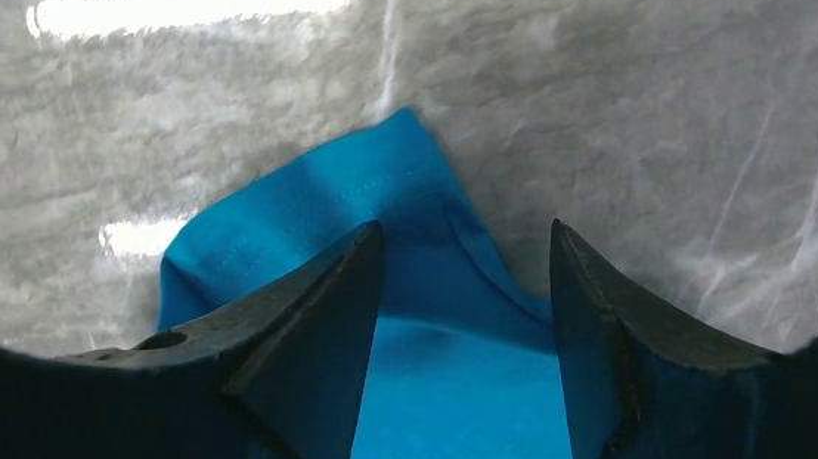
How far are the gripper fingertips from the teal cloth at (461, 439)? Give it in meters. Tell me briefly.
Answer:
About 0.071 meters.
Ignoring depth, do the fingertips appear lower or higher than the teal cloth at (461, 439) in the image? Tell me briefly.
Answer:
The fingertips are higher in the image.
